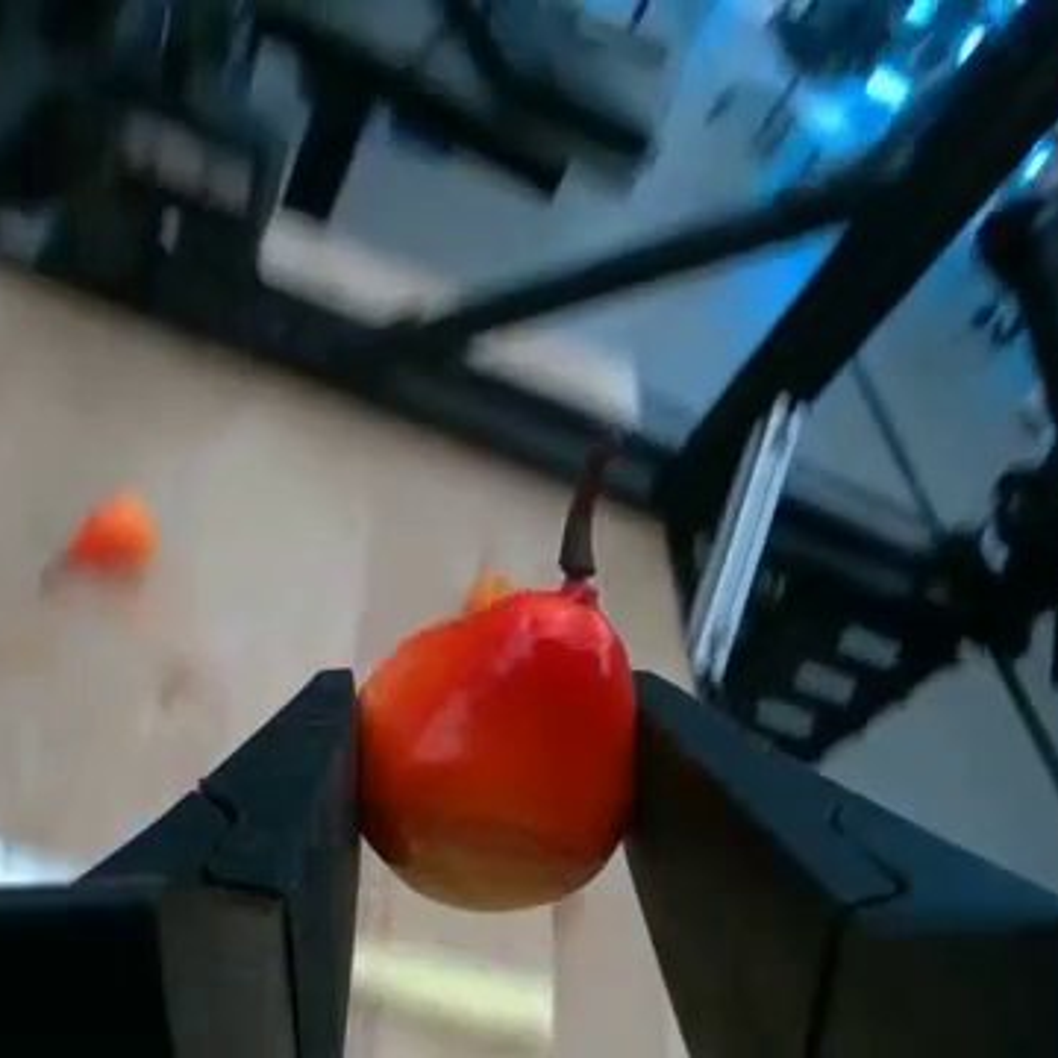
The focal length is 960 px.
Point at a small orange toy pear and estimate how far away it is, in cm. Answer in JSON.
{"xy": [498, 703], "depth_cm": 8.9}
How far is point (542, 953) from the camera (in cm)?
35.2
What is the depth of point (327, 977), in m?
0.073
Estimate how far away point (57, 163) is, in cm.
30.1
